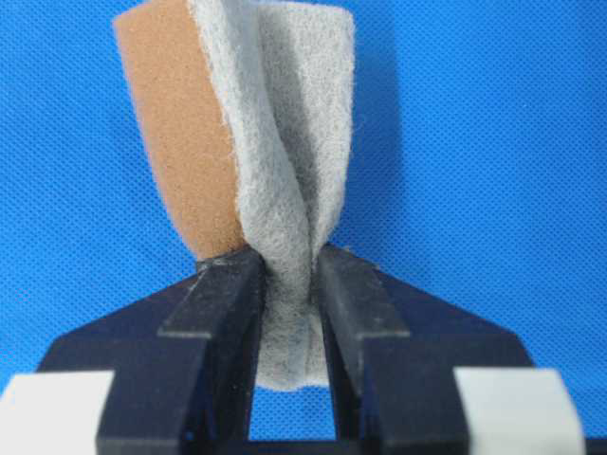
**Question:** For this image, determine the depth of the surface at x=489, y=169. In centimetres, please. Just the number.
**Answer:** 18.9

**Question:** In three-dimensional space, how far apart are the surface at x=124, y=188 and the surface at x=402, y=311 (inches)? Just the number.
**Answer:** 4.2

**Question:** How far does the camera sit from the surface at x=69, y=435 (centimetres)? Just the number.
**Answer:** 6.6

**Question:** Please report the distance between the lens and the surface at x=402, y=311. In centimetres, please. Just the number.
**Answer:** 9.6

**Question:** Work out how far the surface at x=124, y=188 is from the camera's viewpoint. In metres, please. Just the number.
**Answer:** 0.175

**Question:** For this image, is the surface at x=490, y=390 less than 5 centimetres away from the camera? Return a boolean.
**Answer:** False

